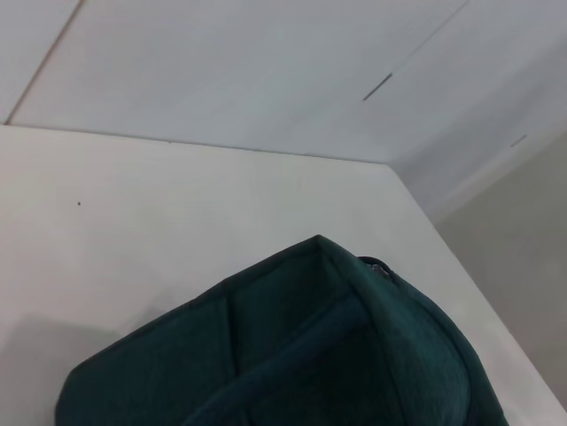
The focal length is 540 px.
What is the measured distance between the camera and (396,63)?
0.59 m

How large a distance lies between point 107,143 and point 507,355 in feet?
2.07

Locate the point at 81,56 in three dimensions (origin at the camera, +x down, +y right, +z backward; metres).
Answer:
(-0.107, -0.133, -0.368)

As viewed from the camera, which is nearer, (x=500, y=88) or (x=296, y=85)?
(x=296, y=85)

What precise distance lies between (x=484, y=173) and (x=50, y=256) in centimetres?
117.2

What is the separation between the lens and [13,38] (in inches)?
13.04

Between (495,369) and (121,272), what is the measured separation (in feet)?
1.81

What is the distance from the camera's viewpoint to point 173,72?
427mm

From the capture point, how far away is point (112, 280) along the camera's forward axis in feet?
1.21

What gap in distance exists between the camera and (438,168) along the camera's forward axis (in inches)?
41.94

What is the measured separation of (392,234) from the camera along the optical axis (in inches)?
29.93

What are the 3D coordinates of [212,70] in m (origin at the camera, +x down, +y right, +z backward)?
(-0.120, -0.055, -0.448)

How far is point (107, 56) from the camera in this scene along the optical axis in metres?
0.38

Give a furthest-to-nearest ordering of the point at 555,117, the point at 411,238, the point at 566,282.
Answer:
the point at 566,282 → the point at 555,117 → the point at 411,238

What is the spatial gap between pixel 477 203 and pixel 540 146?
8.99 inches

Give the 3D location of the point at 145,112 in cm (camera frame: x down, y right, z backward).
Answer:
(-8.7, -11.2, -45.7)

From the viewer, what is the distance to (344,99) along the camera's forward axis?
609mm

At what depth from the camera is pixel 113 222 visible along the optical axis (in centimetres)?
40.3

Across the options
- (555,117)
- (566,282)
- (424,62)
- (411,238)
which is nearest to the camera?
(424,62)

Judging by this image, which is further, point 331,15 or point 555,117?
point 555,117

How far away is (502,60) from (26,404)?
0.68m

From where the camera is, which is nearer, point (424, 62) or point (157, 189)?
point (157, 189)

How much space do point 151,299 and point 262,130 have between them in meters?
0.26
